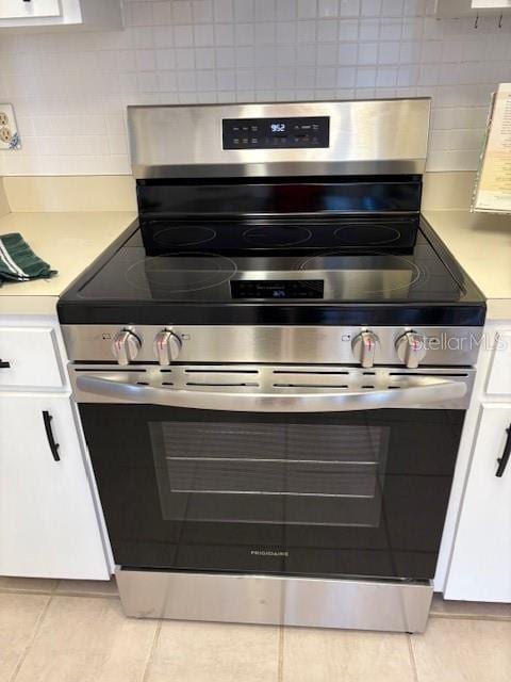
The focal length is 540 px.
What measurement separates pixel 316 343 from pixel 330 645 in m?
0.84

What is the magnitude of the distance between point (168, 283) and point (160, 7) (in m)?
0.81

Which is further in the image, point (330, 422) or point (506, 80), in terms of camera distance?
point (506, 80)

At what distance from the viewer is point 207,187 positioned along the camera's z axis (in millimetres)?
1456

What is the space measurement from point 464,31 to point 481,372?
899 millimetres

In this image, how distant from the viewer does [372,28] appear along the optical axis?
1.37 metres

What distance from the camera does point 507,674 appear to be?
128 centimetres

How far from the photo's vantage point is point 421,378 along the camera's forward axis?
1032 millimetres

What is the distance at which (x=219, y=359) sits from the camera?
41.1 inches

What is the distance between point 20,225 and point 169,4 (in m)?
0.72

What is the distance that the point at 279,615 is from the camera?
1366 mm

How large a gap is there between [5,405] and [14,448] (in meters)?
0.12

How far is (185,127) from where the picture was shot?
55.4 inches

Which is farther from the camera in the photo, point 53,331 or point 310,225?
point 310,225

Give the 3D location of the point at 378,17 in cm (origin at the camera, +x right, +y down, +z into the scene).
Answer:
(31, -82, 136)

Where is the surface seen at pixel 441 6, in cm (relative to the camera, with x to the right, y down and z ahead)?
(45, -81, 131)

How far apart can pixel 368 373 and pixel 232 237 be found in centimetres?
54

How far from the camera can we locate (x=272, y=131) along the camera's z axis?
54.8 inches

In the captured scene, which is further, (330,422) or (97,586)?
(97,586)

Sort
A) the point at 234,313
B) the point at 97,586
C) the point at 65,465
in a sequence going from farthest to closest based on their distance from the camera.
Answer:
the point at 97,586, the point at 65,465, the point at 234,313

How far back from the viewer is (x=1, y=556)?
1.43m

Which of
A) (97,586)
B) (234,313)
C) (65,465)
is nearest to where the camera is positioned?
(234,313)

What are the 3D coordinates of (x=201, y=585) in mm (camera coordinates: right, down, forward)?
(-135, 611, 1339)
